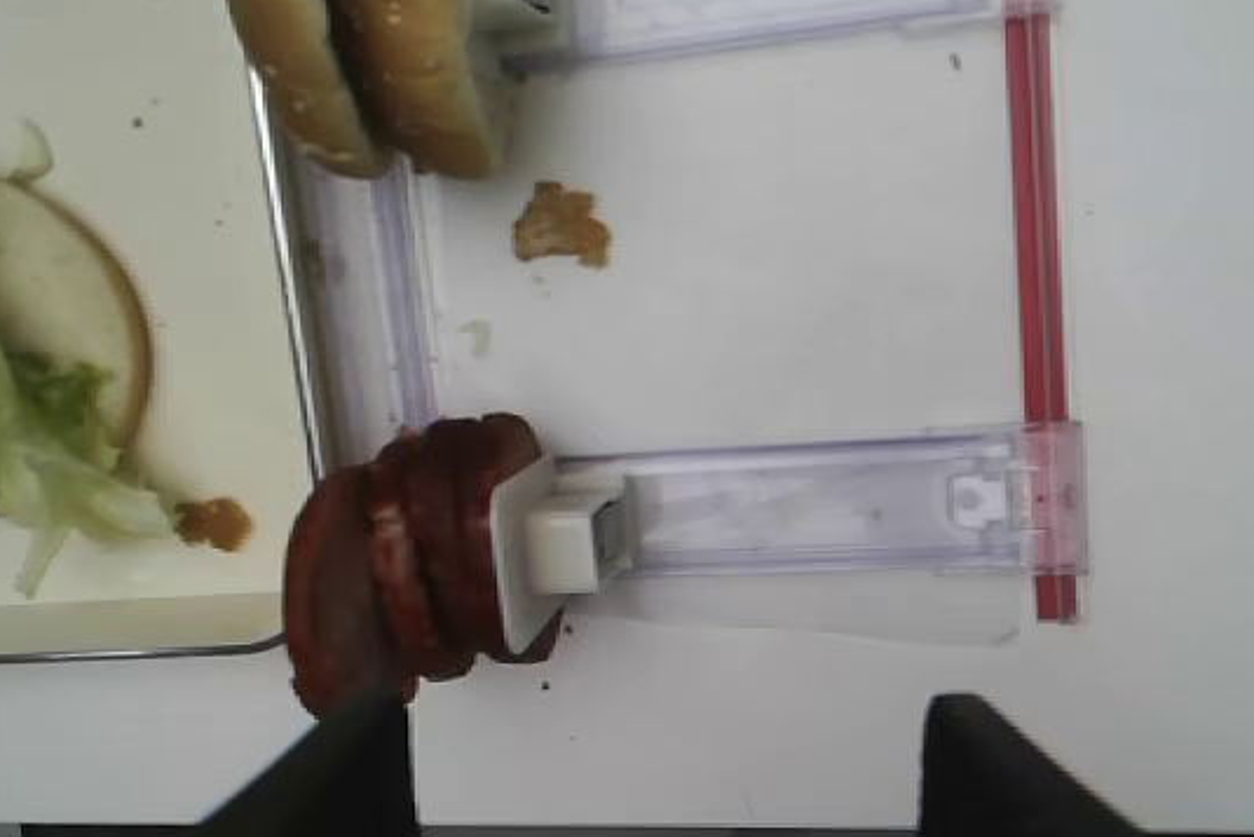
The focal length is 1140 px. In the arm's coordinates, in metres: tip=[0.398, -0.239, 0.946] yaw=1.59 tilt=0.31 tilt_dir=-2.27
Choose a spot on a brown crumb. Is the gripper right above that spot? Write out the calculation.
Brown crumb: at (556, 226)
Spot straight below the gripper: (830, 473)
Error right in the picture ≈ -0.073 m
Error up in the picture ≈ 0.062 m
Picture right, in the arm's axes = (cos(yaw), sin(yaw)) = (cos(1.59), sin(1.59)) = (-0.019, 1.000)
Picture up, in the arm's axes = (-sin(yaw), cos(yaw)) = (-1.000, -0.019)
Move = error right × picture right + error up × picture up = -0.073 × (-0.019, 1.000) + 0.062 × (-1.000, -0.019) = (-0.061, -0.074) m
Target = tip + move = (0.398, -0.239) + (-0.061, -0.074) = (0.337, -0.313) m
Distance to move = √((-0.061)² + (-0.074)²) = 0.096 m
Lined up (within 0.02 m)? 0.096 ≥ 0.02, so no
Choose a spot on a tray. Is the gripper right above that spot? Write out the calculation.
Tray: at (92, 38)
Spot straight below the gripper: (830, 473)
Error right in the picture ≈ -0.199 m
Error up in the picture ≈ 0.111 m
Picture right, in the arm's axes = (cos(yaw), sin(yaw)) = (cos(1.59), sin(1.59)) = (-0.019, 1.000)
Picture up, in the arm's axes = (-sin(yaw), cos(yaw)) = (-1.000, -0.019)
Move = error right × picture right + error up × picture up = -0.199 × (-0.019, 1.000) + 0.111 × (-1.000, -0.019) = (-0.107, -0.201) m
Target = tip + move = (0.398, -0.239) + (-0.107, -0.201) = (0.291, -0.440) m
Distance to move = √((-0.107)² + (-0.201)²) = 0.228 m
Lined up (within 0.02 m)? 0.228 ≥ 0.02, so no
